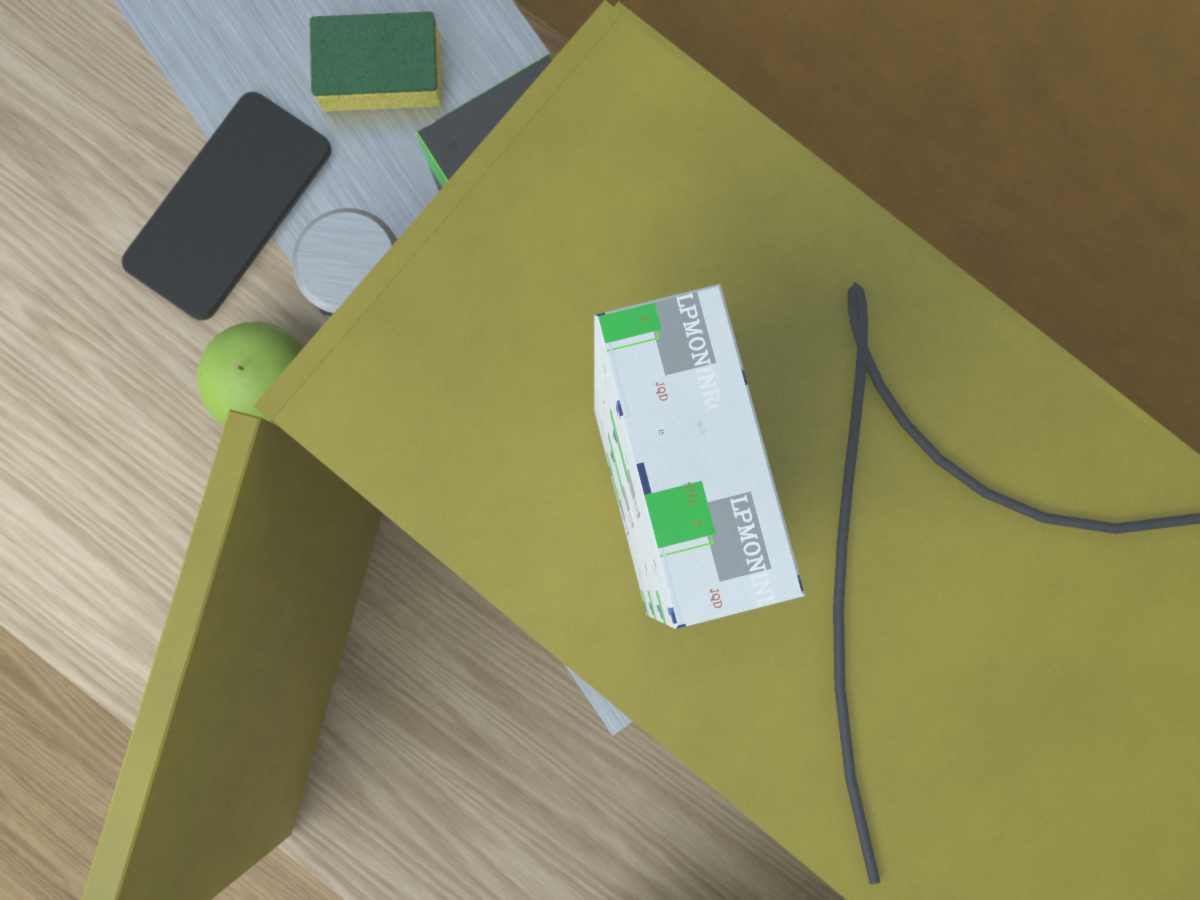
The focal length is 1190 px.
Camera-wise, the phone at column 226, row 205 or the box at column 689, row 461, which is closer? the box
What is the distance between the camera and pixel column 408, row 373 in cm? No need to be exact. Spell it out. fifty centimetres
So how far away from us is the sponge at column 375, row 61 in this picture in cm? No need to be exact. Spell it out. eighty-two centimetres
